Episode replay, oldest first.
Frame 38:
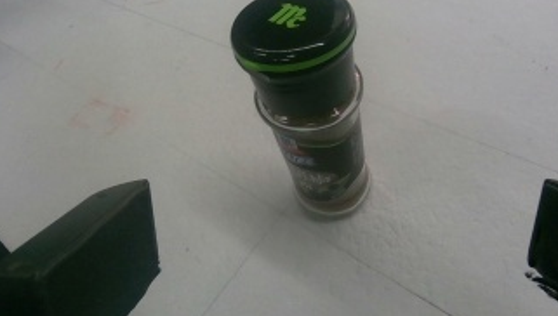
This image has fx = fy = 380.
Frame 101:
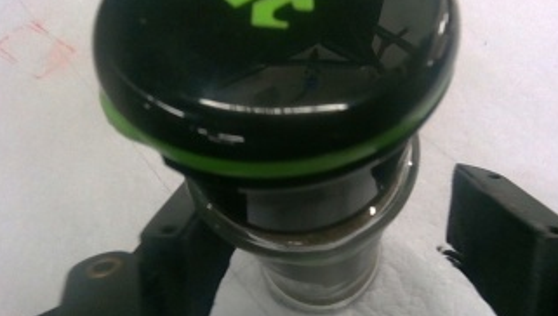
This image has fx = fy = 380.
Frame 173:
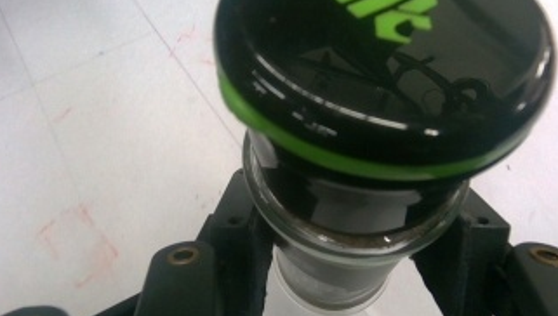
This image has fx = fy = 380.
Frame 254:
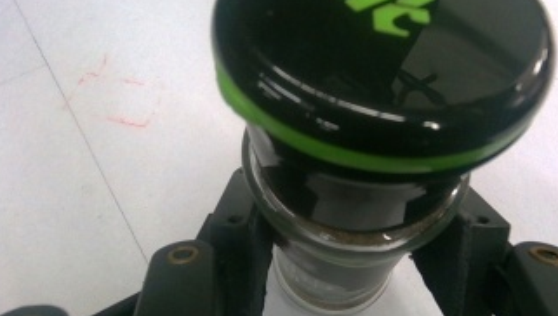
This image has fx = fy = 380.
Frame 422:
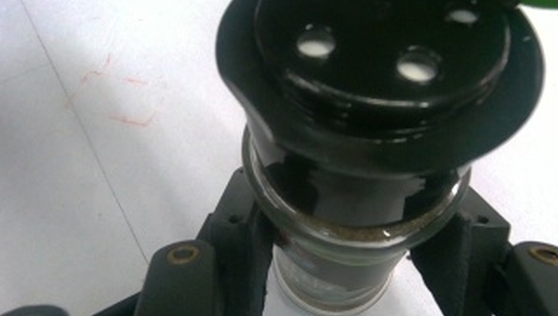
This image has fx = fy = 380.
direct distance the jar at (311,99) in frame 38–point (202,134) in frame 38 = 14.3 centimetres
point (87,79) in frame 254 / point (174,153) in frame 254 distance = 6.4 centimetres
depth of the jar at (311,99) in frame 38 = 12.6 centimetres
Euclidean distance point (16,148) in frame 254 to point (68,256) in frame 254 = 6.0 centimetres
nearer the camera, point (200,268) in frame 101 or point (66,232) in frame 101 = point (200,268) in frame 101
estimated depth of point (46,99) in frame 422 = 18.3 centimetres
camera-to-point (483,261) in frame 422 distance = 6.7 centimetres
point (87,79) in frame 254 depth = 18.9 centimetres
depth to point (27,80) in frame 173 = 27.5 centimetres
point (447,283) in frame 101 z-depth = 12.3 centimetres
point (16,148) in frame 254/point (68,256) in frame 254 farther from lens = point (16,148) in frame 254
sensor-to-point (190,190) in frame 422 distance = 15.4 centimetres
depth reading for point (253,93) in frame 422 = 4.2 centimetres
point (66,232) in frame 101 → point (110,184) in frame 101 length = 2.4 centimetres
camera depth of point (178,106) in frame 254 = 17.6 centimetres
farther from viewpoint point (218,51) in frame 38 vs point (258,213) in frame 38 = point (218,51) in frame 38
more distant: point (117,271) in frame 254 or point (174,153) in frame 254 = point (174,153) in frame 254
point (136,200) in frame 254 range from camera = 15.4 centimetres
